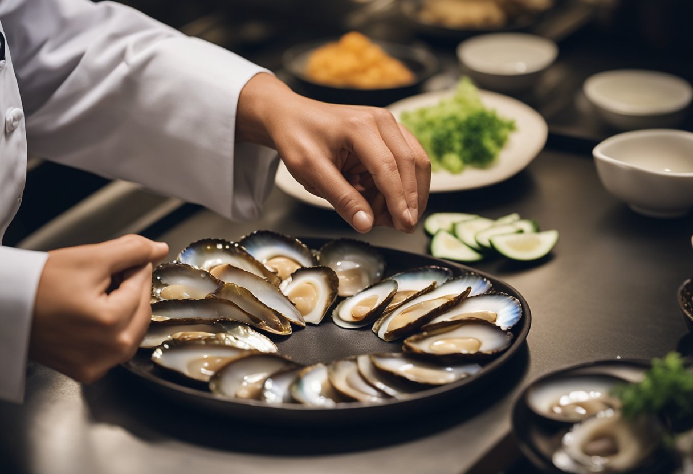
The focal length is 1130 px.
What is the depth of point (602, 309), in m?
1.024
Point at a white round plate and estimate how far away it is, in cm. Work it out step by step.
Location: (470, 178)
Edges: (278, 186), (547, 130)
Apparent size = sqrt((547 - 278)**2 + (186 - 130)**2) = 275 px
Actual size ~ 30.0 cm
Distance = focal length * actual size / apparent size = 1130 * 30.0 / 275 = 123.3 cm
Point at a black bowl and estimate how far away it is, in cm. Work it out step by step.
Location: (361, 95)
Edges: (290, 74), (437, 69)
Apparent size = sqrt((437 - 290)**2 + (74 - 69)**2) = 147 px
Actual size ~ 18.6 cm
Distance = focal length * actual size / apparent size = 1130 * 18.6 / 147 = 143.0 cm
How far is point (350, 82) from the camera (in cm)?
142.2
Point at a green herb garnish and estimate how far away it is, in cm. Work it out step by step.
Location: (459, 130)
Edges: (402, 122), (509, 134)
Apparent size = sqrt((509 - 402)**2 + (134 - 122)**2) = 108 px
Actual size ~ 11.8 cm
Distance = focal length * actual size / apparent size = 1130 * 11.8 / 108 = 123.5 cm
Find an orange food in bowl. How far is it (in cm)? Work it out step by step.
Location: (356, 64)
Edges: (309, 59), (413, 74)
Apparent size = sqrt((413 - 309)**2 + (74 - 59)**2) = 105 px
Actual size ~ 13.3 cm
Distance = focal length * actual size / apparent size = 1130 * 13.3 / 105 = 143.1 cm
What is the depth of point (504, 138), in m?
1.245
